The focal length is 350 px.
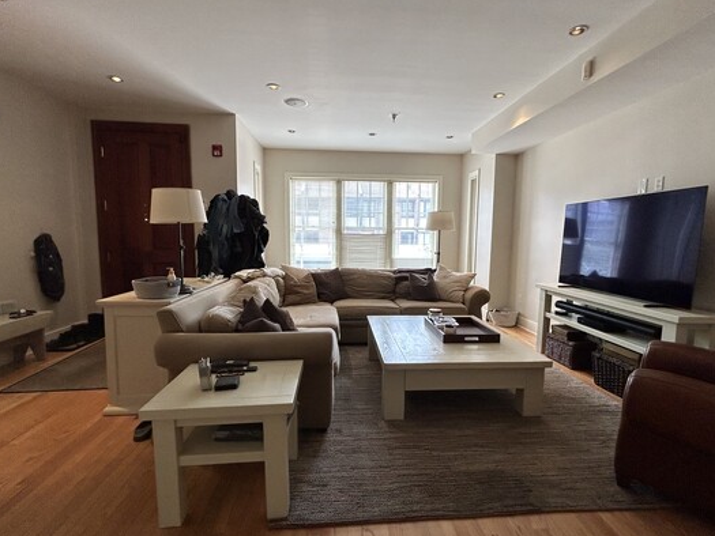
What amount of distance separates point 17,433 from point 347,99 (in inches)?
145

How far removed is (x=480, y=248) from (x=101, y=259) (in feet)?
16.9

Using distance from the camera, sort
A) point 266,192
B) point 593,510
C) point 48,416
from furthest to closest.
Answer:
point 266,192 → point 48,416 → point 593,510

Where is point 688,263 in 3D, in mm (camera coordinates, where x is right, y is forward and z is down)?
(2212, 2310, -30)

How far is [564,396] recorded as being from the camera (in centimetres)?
265

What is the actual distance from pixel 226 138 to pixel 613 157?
4.08m

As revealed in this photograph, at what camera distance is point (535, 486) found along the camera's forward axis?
169 cm

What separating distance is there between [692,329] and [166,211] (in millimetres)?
3564

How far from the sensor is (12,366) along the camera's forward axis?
10.5ft

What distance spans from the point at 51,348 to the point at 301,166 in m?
4.15

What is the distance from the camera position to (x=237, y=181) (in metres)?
4.33

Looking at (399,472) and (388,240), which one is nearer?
(399,472)

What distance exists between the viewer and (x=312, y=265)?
6.33 metres

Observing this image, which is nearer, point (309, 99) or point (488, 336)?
point (488, 336)

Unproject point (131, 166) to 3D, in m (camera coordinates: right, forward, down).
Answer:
(-2.64, 4.22, -1.18)

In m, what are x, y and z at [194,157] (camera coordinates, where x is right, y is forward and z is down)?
(-1.92, 4.24, -1.30)

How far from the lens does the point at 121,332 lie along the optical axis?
2326mm

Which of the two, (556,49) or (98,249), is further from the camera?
(98,249)

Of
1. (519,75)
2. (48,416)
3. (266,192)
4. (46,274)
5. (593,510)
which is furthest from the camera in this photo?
(266,192)

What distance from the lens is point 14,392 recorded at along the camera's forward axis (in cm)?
273

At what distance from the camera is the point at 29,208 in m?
3.58

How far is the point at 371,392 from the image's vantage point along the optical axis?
2.69 metres

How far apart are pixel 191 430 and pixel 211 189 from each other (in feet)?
10.5
